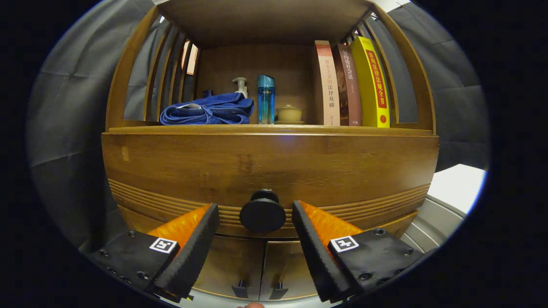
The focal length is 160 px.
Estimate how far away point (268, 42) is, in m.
0.544
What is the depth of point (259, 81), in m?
0.512
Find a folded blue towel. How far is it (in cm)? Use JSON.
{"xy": [208, 110], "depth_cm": 31.2}
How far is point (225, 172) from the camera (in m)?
0.181
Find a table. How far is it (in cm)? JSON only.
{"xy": [270, 129], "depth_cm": 17.7}
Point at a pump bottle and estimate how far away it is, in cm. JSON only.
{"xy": [241, 87], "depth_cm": 54.2}
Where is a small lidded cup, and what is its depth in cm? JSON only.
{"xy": [288, 114], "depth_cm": 49.7}
